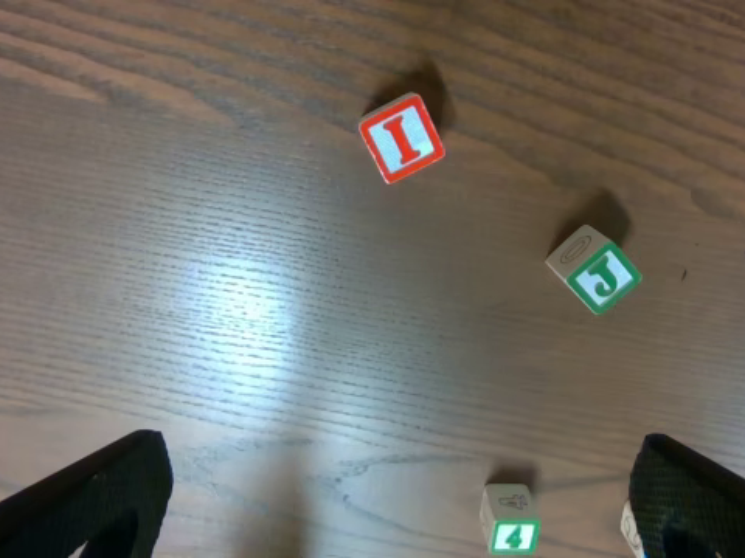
With columns numbered from the left edge, is the column shift that would bring the block at column 590, row 264 to the centre positive or negative? Answer in JSON.
Answer:
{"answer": "negative"}
Taking leftward in the camera view as positive, is the sideways position of the block at column 590, row 264 minus that of the gripper positive or negative? Answer in JSON.
Answer:
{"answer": "negative"}
